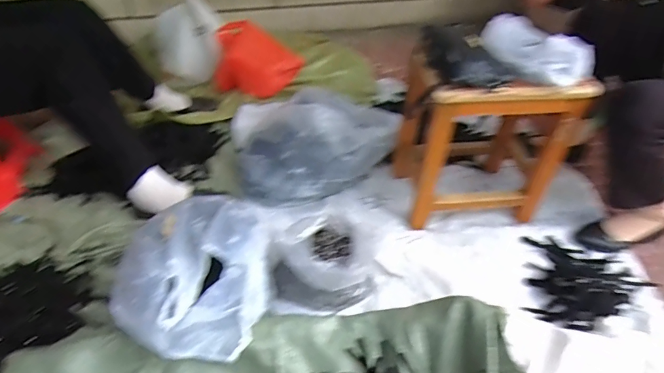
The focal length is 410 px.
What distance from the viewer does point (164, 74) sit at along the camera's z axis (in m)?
1.400

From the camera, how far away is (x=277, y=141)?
976 millimetres

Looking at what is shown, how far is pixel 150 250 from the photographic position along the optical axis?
766 mm

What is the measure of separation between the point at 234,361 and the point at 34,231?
61.7 centimetres

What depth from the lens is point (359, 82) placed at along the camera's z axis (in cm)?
137.7

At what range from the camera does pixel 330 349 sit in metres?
0.753

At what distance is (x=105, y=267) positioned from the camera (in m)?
0.895

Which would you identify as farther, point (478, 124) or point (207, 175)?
point (478, 124)

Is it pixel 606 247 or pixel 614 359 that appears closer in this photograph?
pixel 614 359

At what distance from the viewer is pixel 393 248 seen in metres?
0.924

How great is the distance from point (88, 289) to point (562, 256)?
1030 millimetres

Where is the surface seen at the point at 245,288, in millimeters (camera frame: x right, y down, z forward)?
(-153, 182, 728)

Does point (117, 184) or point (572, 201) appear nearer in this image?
point (572, 201)

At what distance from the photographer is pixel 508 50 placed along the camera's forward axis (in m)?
0.778

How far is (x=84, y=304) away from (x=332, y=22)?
48.57 inches

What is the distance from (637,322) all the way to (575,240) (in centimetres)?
21.3

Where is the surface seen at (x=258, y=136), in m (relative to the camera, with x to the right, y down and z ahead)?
(-0.190, -0.129, 1.053)

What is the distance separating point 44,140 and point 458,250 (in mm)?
1198

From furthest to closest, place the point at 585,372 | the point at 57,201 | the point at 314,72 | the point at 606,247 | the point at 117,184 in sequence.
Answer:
the point at 314,72 > the point at 117,184 > the point at 57,201 > the point at 606,247 > the point at 585,372

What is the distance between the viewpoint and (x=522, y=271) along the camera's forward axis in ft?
2.895

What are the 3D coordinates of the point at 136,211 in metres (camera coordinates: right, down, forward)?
(-0.476, 0.060, 0.996)

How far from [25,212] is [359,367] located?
2.911 ft

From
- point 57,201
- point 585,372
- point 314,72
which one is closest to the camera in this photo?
point 585,372
